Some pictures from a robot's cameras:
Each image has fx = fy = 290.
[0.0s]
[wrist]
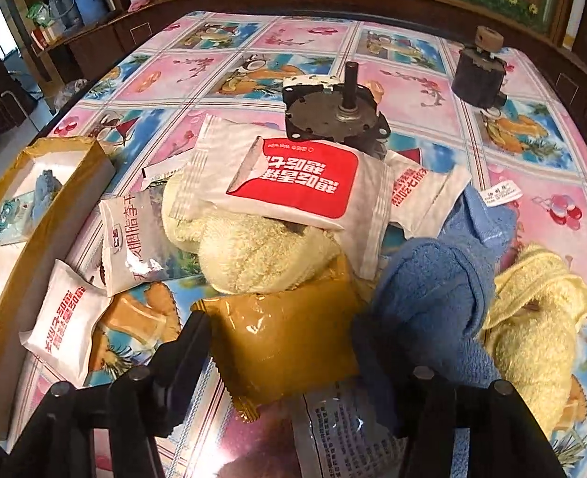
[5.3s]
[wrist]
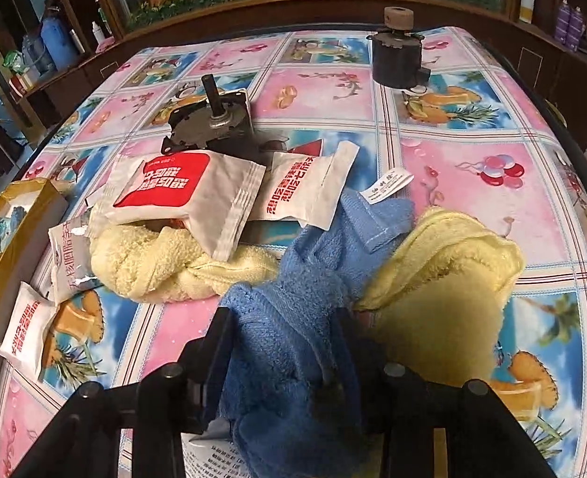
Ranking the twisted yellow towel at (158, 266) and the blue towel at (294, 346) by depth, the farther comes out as the twisted yellow towel.
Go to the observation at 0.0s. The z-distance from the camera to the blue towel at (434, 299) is 4.2 inches.
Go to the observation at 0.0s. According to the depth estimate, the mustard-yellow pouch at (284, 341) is 4.4 inches from the camera.
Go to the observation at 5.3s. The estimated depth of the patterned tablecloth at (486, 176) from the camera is 7.6 inches.
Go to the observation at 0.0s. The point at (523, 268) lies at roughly 5.1 inches from the camera.
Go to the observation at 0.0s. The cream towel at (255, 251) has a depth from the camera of 5.1 inches.
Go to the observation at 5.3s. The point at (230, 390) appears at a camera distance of 4.2 inches.
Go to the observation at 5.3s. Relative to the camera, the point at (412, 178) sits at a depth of 7.2 inches.
